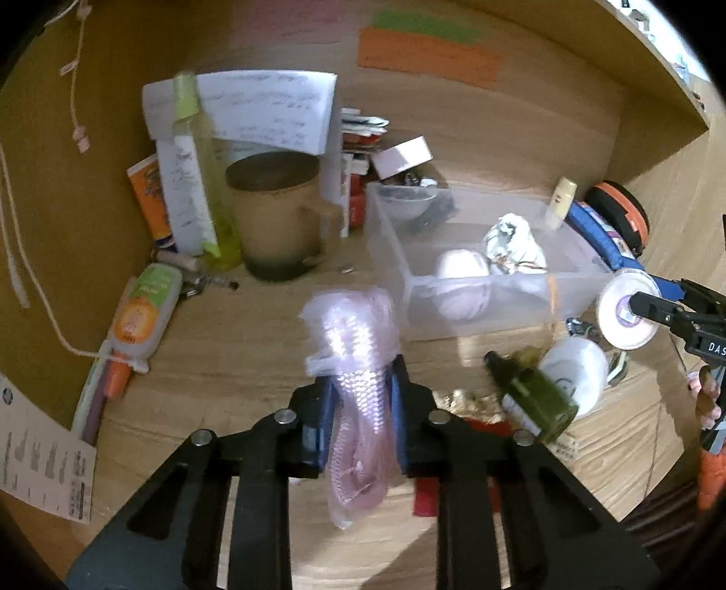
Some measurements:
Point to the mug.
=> (x=277, y=218)
